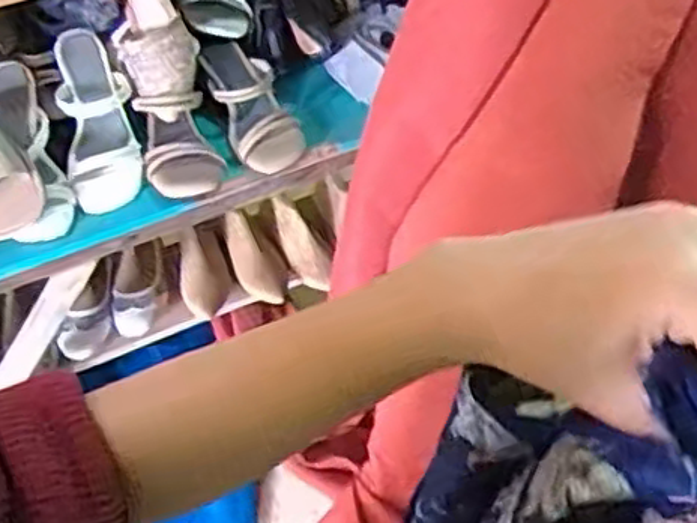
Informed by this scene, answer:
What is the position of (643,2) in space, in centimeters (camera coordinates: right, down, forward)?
(26.0, -22.8, 81.7)

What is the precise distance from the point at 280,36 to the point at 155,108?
216 mm

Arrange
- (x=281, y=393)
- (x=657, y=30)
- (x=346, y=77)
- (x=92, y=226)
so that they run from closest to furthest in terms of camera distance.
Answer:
1. (x=281, y=393)
2. (x=657, y=30)
3. (x=92, y=226)
4. (x=346, y=77)

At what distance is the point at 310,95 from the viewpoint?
44.19 inches

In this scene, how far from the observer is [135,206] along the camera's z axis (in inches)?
39.80

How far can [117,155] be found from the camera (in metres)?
1.027

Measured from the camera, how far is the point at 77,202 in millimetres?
1014

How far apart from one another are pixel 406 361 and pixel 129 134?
2.590 feet

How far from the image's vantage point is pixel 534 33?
2.871ft

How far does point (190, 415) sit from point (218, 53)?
78.6 centimetres

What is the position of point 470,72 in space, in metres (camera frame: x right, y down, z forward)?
(0.125, -0.193, 0.943)

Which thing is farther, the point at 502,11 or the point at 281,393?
the point at 502,11

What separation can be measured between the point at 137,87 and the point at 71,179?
130mm

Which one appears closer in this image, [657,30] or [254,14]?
[657,30]

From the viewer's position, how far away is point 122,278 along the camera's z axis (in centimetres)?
140.3

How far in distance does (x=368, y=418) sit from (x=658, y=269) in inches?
46.19

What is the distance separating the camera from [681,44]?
2.703 feet

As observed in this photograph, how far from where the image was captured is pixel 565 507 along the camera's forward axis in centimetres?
31.9

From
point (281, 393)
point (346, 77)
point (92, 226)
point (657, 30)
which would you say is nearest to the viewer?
point (281, 393)

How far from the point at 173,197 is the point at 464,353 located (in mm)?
751

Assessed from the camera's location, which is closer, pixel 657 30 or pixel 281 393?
pixel 281 393

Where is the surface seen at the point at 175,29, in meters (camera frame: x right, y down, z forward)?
(-0.202, -0.270, 1.053)

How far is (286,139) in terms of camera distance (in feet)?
3.492
